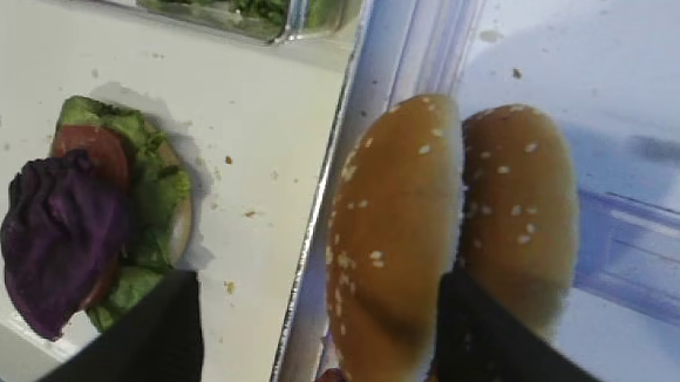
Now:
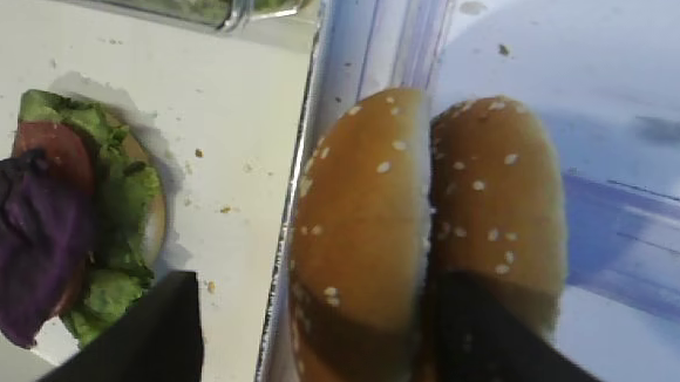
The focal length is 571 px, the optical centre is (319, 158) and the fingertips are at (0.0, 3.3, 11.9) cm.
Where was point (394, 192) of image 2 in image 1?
[434, 170]
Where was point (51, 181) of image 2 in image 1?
[91, 179]
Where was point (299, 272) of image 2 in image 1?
[346, 242]
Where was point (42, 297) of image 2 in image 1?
[75, 288]
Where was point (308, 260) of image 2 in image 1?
[355, 230]
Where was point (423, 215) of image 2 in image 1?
[458, 191]
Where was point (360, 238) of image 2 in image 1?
[403, 209]
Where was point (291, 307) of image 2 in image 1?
[334, 278]
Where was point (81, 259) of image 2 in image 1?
[115, 254]
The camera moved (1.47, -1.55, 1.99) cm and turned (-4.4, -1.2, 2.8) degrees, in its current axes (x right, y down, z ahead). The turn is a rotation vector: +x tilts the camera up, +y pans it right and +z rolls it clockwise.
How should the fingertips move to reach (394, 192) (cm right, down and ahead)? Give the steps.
In image 1: (434, 170)
Lens distortion: small
Without the rotation = (434, 170) rotated by (4.4, 1.2, -2.8) degrees = (446, 120)
Parallax in y = 120 - 192 = -72 px
Pixels from centre = 120 - 158 = -38 px
Depth = (focal length * move down - pixels from centre * move ahead) / parallax = (571 * (-1.55) - (-38) * 1.99) / (-72) = (-885.05 - (-75.62)) / (-72) = -809.43 / (-72) = 11.2 cm
Right of the camera = (x - centre x) * depth / focal length = (394 - 319) * 11.2 / 571 = 1.5 cm
Down from the camera = (y - centre y) * depth / focal length = (192 - 158) * 11.2 / 571 = 0.7 cm
From the fingertips = (right, down, depth) - fingertips = (1.5, 0.7, 11.2) - (0.0, 3.3, 11.9) = (1.5, -2.6, -0.7) cm
Is that point where the fingertips would close? no
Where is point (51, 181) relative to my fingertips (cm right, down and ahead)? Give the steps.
In image 1: (91, 179)
Lens distortion: small
Without the rotation = (91, 179) rotated by (4.4, 1.2, -2.8) degrees = (105, 146)
Parallax in x = 105 - 51 = 54 px
Pixels from centre = 105 - 319 = -214 px
Depth = (focal length * move right - pixels from centre * move ahead) / parallax = (571 * 1.47 - (-214) * 1.99) / 54 = (839.37 - (-425.86)) / 54 = 1265.23 / 54 = 23.4 cm
Right of the camera = (x - centre x) * depth / focal length = (51 - 319) * 23.4 / 571 = -11.0 cm
Down from the camera = (y - centre y) * depth / focal length = (181 - 158) * 23.4 / 571 = 0.9 cm
From the fingertips = (right, down, depth) - fingertips = (-11.0, 0.9, 23.4) - (0.0, 3.3, 11.9) = (-11.0, -2.4, 11.5) cm
Is that point where the fingertips would close? no
